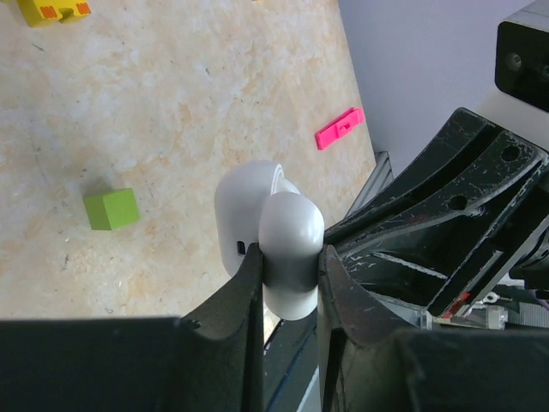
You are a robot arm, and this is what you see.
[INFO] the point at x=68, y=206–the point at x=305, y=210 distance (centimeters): 21.1
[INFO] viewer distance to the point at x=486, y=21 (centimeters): 58.5
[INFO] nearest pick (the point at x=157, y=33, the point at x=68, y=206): point at x=68, y=206
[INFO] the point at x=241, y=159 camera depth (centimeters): 42.0
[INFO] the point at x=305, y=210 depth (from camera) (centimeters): 12.6
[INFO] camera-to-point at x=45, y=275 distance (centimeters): 25.6
